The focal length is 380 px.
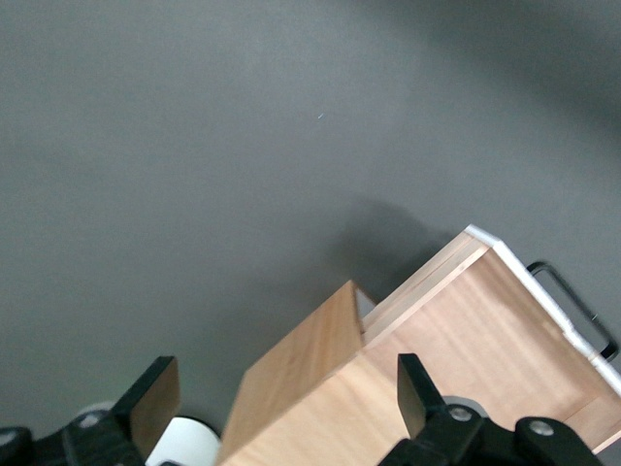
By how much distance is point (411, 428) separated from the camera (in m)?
0.130

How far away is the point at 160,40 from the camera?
518 mm

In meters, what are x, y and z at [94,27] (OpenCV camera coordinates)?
(-0.305, -0.292, 0.519)

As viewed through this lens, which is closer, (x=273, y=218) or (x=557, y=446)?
(x=557, y=446)

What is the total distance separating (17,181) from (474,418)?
0.725 meters

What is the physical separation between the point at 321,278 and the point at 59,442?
1.690ft

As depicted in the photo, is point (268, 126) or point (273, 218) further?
point (273, 218)

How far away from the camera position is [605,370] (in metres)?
0.423

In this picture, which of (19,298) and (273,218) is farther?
(19,298)

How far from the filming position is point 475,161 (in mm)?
540

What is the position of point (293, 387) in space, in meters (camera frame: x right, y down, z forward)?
(-0.025, 0.188, 0.468)

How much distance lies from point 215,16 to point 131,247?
374mm

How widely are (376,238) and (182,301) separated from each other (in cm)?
34.3

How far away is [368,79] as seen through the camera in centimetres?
51.7

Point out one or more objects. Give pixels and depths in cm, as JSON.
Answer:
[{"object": "cabinet", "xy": [311, 388], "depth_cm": 42.7}]

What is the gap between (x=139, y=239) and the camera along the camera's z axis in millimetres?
611

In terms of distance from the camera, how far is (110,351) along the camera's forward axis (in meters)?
0.680

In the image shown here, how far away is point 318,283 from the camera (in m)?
0.614
